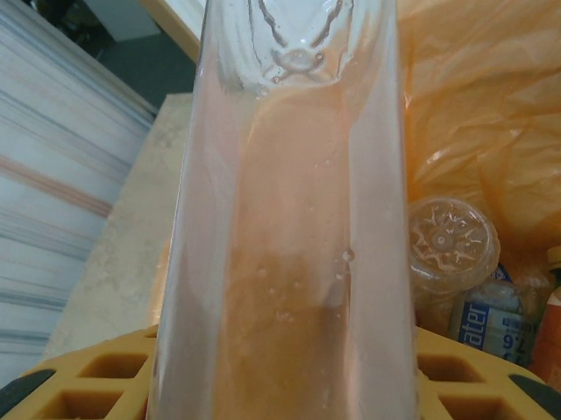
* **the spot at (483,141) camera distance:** 20 centimeters
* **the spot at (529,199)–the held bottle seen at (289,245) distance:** 25 centimeters
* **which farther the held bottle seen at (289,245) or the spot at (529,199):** the spot at (529,199)
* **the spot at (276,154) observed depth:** 6 centimeters
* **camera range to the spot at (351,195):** 6 centimeters
